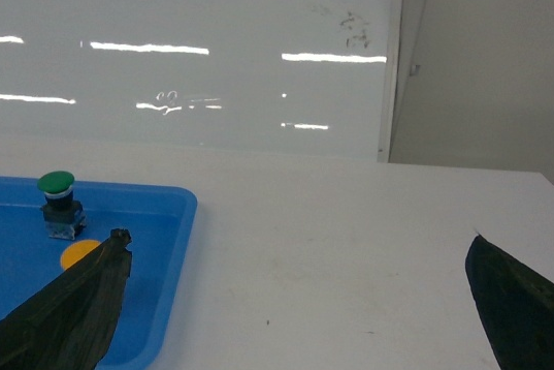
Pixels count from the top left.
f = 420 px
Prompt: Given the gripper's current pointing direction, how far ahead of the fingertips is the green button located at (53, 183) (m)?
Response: Roughly 0.291 meters.

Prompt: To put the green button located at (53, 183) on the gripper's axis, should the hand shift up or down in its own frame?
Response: Shift down.

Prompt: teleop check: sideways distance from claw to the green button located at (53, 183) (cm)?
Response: I'd say 23.7 centimeters to the left.

